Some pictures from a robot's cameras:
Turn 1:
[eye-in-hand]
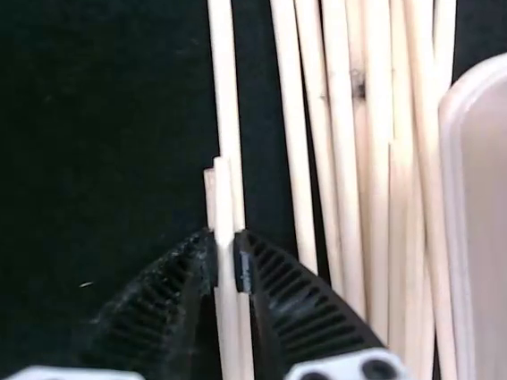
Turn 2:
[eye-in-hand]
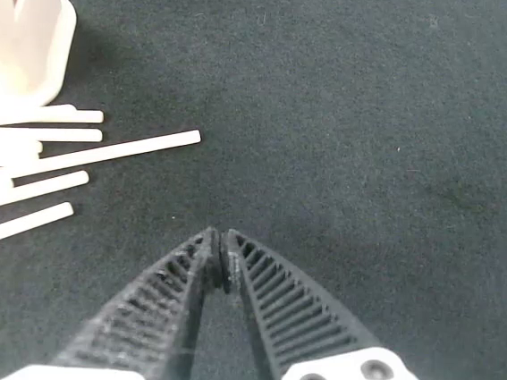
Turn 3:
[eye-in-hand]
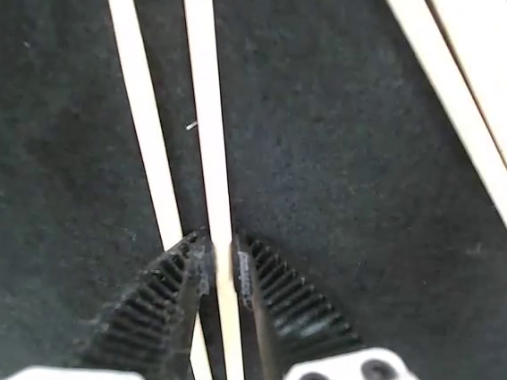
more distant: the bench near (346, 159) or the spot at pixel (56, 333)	The spot at pixel (56, 333).
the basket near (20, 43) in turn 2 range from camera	164 millimetres.
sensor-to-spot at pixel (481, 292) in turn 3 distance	126 millimetres.
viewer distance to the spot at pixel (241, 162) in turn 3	107 millimetres.
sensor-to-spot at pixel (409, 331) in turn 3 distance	134 millimetres.
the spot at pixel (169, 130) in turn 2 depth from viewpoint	191 millimetres.
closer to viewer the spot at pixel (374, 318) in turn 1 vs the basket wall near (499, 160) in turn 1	The basket wall near (499, 160) in turn 1.
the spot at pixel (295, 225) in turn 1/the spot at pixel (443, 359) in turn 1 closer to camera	The spot at pixel (295, 225) in turn 1.
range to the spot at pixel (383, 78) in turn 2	216 millimetres.
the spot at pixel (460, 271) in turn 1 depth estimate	134 millimetres.
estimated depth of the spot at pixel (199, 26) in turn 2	215 millimetres.
